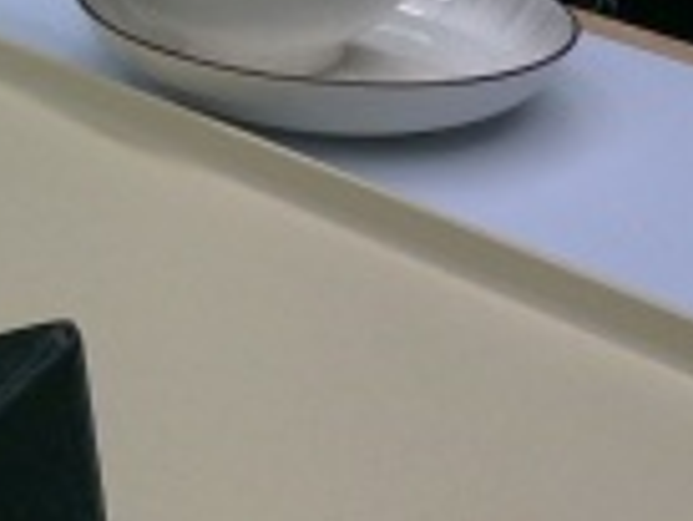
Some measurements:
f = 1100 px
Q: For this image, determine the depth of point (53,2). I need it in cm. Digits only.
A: 47.3
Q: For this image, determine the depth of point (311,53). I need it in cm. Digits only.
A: 37.5
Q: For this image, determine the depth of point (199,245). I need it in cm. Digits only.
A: 29.9
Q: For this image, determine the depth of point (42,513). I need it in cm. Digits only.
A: 8.2
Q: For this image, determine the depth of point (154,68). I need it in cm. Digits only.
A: 35.8
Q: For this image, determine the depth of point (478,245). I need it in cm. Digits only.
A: 28.4
